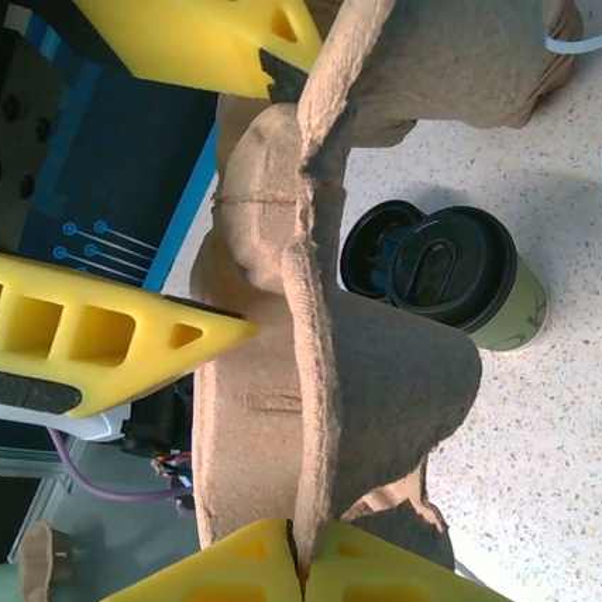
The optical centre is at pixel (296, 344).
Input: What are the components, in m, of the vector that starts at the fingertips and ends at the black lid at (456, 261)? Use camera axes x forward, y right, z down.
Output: 0.249, 0.097, -0.086
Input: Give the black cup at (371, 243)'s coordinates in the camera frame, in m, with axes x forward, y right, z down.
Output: 0.495, 0.067, -0.090
